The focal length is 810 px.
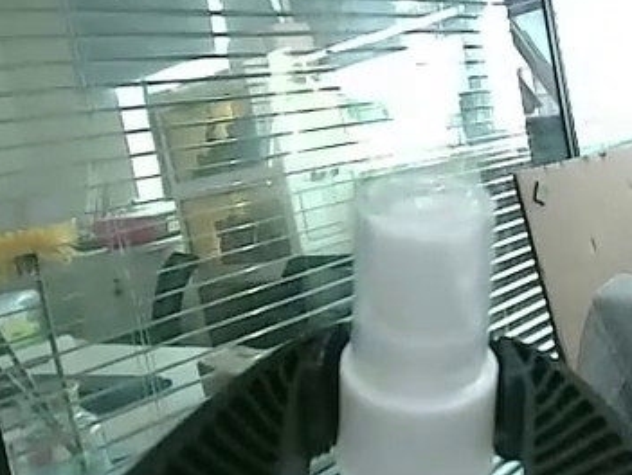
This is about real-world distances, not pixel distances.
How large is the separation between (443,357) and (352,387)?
1.5 cm

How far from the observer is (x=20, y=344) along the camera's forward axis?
0.762 meters

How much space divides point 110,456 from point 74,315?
0.137 meters

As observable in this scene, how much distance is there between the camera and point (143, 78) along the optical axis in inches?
34.24

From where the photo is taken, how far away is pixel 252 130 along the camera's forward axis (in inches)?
37.84

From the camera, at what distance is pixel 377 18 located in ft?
3.742

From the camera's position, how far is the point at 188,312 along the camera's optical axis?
88.2 cm

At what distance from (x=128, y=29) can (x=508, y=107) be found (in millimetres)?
719

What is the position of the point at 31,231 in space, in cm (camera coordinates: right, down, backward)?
(-25.3, -0.6, -77.8)

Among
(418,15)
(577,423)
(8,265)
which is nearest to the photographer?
(577,423)

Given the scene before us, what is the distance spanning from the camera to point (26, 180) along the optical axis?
30.46 inches

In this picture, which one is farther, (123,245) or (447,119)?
(447,119)

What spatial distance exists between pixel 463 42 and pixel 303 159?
1.419 feet

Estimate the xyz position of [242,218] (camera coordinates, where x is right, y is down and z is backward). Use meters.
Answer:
(-0.083, -0.022, -0.940)

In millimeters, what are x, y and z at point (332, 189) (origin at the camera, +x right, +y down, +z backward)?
(20, -61, -1038)

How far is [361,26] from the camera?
1.113 metres

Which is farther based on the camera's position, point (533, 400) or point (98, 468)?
point (98, 468)

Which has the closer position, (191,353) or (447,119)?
(191,353)

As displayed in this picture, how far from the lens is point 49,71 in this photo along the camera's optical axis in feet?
2.617

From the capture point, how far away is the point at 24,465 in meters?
0.750

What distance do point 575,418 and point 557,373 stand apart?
11 millimetres

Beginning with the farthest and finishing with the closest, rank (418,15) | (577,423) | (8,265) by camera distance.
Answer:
1. (418,15)
2. (8,265)
3. (577,423)

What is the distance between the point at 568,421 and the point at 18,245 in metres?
0.725
